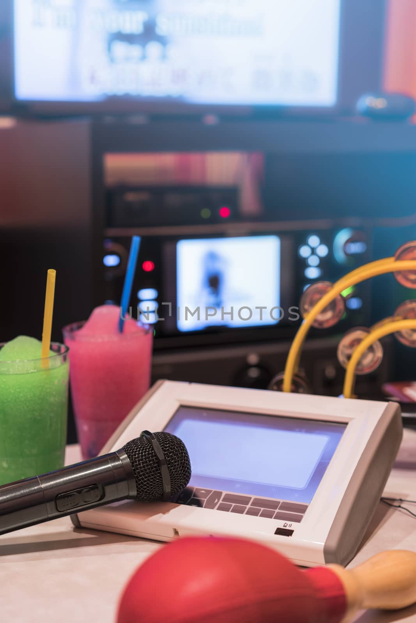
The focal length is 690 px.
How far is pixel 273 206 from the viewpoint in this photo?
215 cm

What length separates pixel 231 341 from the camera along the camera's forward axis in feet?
5.92

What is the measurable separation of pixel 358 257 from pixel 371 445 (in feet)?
4.03

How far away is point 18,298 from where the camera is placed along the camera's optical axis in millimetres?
1670

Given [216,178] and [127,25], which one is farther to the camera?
[216,178]

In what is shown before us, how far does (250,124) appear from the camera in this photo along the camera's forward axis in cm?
170

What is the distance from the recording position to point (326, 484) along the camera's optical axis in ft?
2.23

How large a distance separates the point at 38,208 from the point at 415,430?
1.03m

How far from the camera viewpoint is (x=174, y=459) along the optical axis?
69 cm

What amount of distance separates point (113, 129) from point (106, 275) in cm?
34

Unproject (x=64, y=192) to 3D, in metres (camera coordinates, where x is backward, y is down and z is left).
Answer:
(-1.58, -0.28, 0.33)

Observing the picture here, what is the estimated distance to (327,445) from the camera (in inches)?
28.8

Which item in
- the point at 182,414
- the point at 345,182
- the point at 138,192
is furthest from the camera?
the point at 345,182

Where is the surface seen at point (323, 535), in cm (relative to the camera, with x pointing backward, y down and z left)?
(-62, 20, -10)

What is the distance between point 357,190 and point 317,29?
1.53 feet

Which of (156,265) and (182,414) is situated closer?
(182,414)

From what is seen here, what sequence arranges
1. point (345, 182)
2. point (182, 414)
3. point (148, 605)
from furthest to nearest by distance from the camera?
point (345, 182) → point (182, 414) → point (148, 605)

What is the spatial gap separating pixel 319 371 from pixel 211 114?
77 cm

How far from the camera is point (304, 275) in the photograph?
183 cm

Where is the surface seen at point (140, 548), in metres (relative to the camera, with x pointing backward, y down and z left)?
(-0.69, 0.24, 0.07)

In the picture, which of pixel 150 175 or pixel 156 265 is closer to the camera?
pixel 156 265

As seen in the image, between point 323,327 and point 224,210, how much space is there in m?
0.93

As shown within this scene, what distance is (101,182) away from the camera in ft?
5.03
